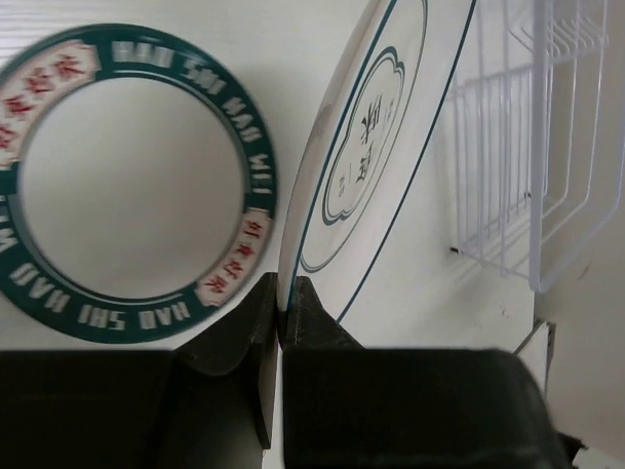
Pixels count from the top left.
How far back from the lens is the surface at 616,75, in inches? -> The depth is 24.7 inches.
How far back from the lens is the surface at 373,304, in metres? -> About 0.431 metres from the camera.
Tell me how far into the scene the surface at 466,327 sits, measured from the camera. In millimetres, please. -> I'd estimate 594 millimetres.
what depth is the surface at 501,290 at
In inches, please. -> About 26.0 inches from the camera.
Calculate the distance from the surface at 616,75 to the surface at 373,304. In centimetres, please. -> ~54.9 centimetres
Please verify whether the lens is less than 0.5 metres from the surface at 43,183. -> Yes.
